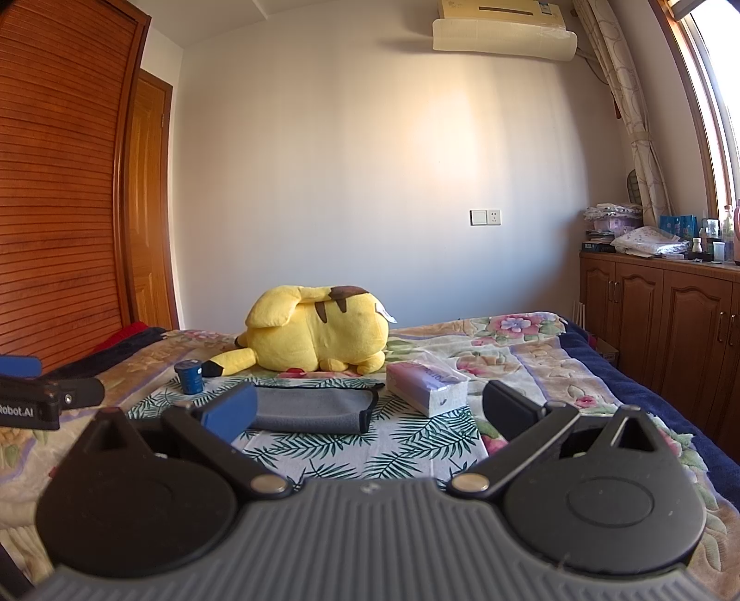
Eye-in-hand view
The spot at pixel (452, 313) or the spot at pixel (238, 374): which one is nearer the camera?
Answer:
It looks like the spot at pixel (238, 374) is nearer.
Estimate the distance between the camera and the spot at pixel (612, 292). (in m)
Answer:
1.371 m, roughly.
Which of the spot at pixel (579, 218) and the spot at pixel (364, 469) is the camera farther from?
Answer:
The spot at pixel (579, 218) is further away.
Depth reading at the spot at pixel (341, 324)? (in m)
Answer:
Its depth is about 0.846 m.
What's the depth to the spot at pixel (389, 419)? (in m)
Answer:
Roughly 0.561 m.
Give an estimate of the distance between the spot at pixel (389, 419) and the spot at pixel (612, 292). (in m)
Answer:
I'd say 1.416 m.
